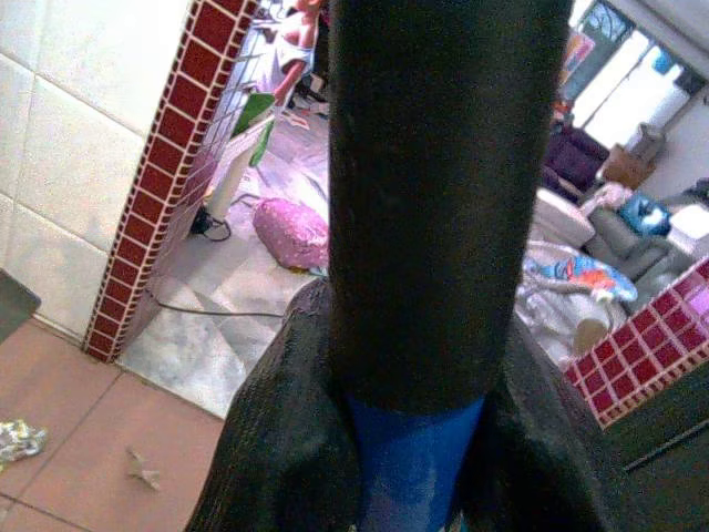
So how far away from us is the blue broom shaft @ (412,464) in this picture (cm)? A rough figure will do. 6 cm.
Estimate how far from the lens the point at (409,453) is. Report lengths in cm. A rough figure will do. 6 cm.
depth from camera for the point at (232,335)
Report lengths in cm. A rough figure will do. 114 cm.
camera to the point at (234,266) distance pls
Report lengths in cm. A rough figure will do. 133 cm.
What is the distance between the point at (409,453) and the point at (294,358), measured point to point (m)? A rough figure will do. 0.02 m.
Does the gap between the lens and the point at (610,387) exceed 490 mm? Yes.
